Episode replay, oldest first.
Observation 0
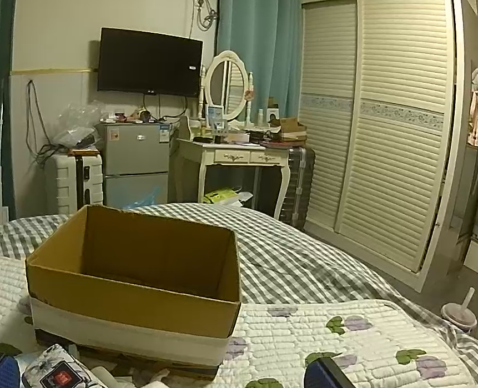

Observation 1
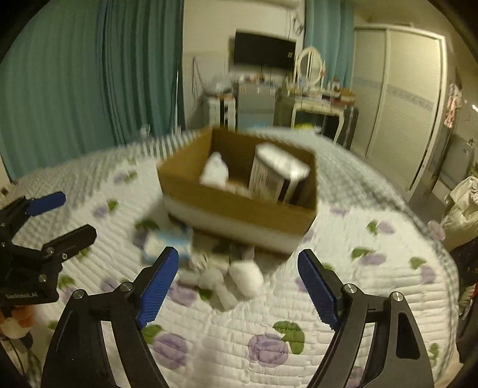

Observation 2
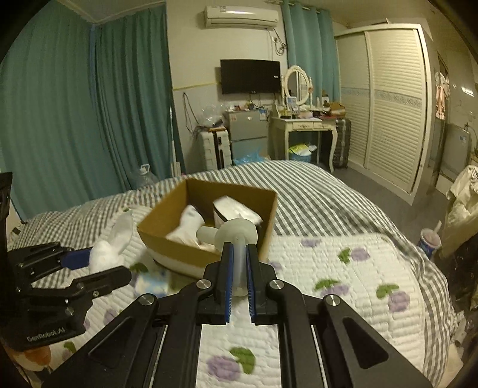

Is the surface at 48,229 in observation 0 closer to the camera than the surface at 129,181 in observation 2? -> yes
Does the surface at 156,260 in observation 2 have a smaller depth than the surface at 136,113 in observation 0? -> yes
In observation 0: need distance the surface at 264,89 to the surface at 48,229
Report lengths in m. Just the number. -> 2.43
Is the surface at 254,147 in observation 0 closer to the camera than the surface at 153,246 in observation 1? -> no
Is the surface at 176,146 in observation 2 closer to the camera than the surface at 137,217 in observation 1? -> no
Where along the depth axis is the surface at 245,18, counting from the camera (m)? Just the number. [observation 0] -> 2.50
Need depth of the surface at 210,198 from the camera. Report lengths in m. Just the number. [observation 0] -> 2.31
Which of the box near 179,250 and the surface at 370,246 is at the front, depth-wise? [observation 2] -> box near 179,250
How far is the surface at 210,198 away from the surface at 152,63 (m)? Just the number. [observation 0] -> 1.00
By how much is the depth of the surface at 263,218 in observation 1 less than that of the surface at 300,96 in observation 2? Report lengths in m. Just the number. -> 1.79
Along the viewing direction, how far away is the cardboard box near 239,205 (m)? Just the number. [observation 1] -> 0.22
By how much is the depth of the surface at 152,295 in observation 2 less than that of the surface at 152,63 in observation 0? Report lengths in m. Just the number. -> 2.09
